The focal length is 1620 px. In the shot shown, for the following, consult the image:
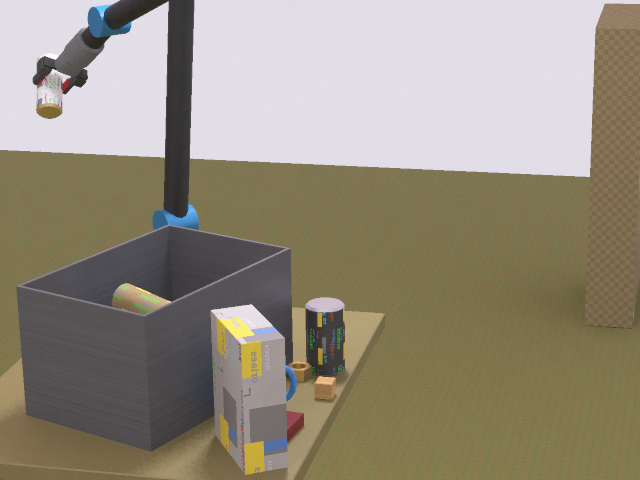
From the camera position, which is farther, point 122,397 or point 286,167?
point 286,167

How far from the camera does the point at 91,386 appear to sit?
98.38 inches

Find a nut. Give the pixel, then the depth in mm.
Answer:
(301,371), 2709 mm

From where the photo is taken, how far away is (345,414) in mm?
4658

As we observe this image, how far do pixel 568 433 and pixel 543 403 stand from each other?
214mm

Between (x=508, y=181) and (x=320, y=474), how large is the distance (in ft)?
9.646

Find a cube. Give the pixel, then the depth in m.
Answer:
(325,388), 2.635 m

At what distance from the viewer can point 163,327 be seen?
2439 mm

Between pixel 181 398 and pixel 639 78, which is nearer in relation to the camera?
pixel 181 398

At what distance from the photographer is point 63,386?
2535 millimetres

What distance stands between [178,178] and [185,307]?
1.686 feet

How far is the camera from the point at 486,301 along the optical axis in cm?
554.3

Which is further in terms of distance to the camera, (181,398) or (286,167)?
(286,167)

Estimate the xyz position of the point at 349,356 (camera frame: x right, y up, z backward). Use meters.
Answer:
(0.051, -0.203, -2.820)

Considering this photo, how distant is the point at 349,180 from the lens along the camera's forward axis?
276.76 inches

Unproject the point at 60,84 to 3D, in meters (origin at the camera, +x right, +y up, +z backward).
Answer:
(-0.530, 0.318, -3.304)

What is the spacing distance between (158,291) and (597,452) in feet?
6.352

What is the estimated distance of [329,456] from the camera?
172.96 inches

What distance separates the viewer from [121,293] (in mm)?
2634
